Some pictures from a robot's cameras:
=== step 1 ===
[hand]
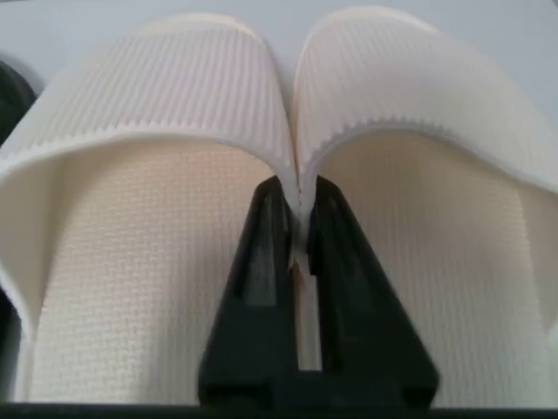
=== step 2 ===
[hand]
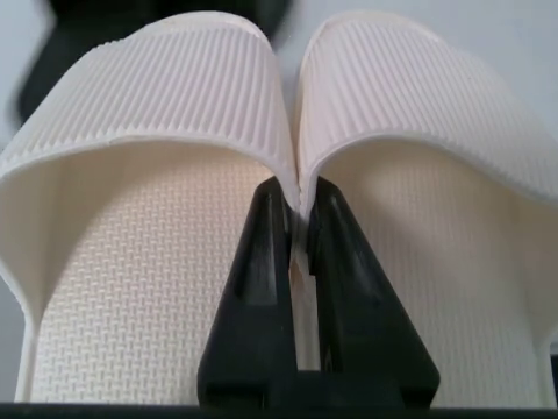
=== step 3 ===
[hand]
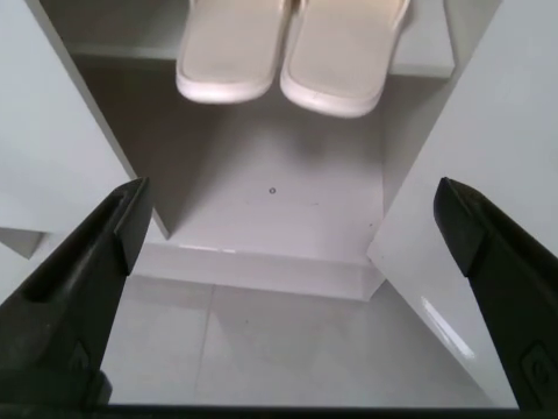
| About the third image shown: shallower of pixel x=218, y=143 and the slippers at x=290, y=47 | The slippers at x=290, y=47 |
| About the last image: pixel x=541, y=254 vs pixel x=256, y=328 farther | Pixel x=256, y=328 |
